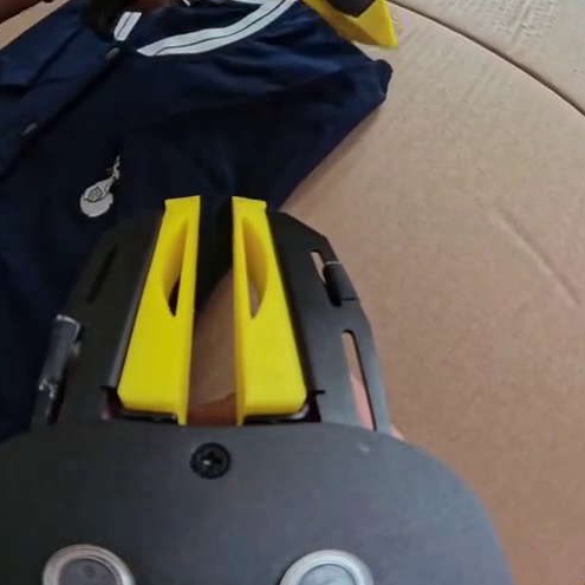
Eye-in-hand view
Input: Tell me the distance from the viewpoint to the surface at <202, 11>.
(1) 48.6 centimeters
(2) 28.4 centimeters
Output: 2
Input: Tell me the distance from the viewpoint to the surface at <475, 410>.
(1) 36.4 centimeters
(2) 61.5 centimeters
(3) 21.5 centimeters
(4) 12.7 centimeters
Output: 3
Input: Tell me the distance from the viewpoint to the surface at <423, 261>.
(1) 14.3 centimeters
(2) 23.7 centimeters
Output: 2
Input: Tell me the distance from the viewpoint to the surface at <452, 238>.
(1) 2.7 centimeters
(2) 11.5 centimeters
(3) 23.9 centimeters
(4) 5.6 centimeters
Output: 3
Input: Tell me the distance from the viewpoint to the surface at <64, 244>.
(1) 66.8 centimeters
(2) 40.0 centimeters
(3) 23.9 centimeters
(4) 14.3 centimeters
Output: 3
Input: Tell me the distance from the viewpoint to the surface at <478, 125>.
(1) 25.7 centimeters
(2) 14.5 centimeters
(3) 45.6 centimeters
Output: 1
